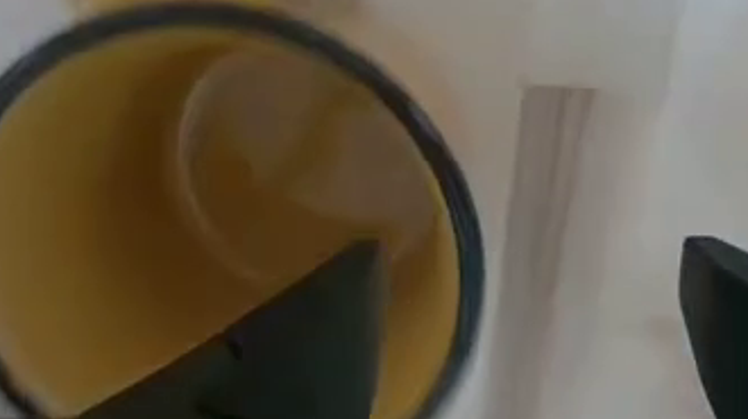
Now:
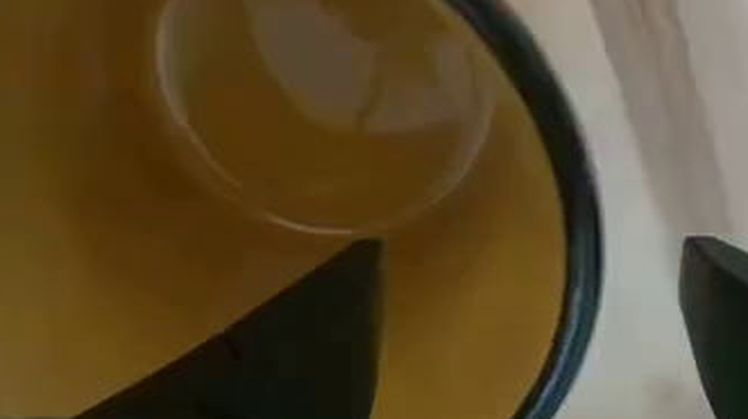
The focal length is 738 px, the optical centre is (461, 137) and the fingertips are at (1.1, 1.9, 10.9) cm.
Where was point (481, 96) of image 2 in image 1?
[420, 210]
